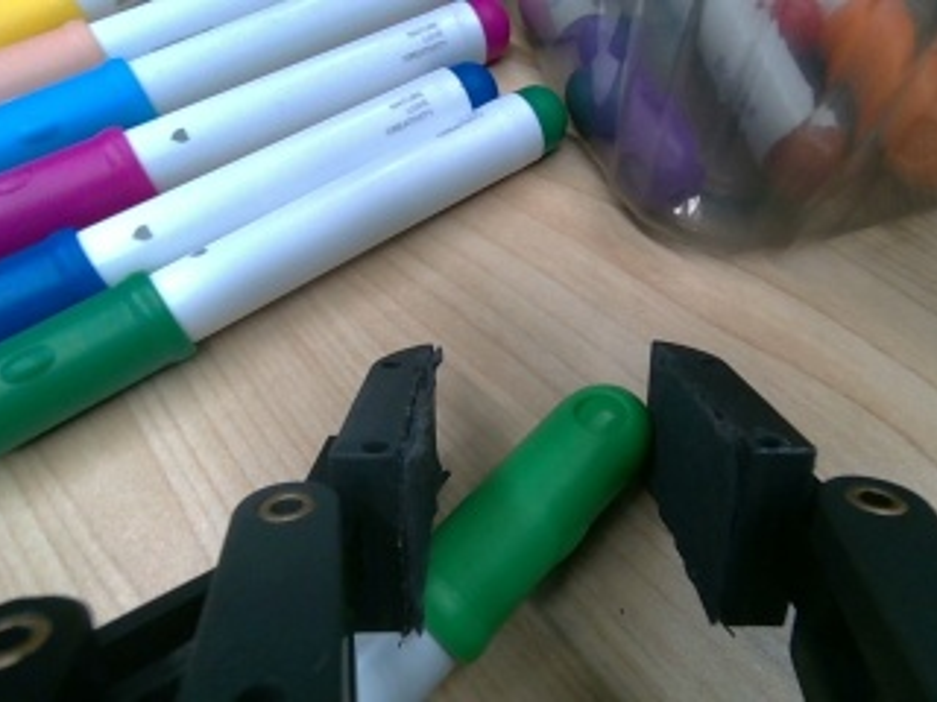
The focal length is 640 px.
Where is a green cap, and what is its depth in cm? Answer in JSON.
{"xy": [531, 495], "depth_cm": 9.4}
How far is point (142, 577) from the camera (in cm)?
10.2
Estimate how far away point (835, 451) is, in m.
0.11
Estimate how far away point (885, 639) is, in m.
0.05
